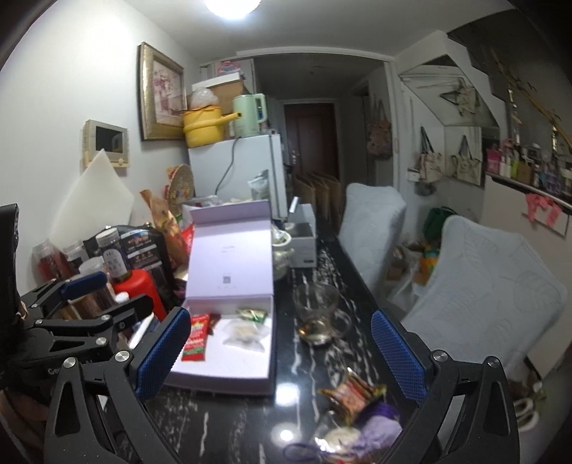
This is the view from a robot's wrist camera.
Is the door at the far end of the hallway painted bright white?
No, it's dark brown.
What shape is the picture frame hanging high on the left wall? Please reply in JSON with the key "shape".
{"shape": "rectangular"}
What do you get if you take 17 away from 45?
28
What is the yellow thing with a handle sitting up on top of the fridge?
A yellow cooking pot
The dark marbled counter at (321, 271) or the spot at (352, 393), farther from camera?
That's the dark marbled counter.
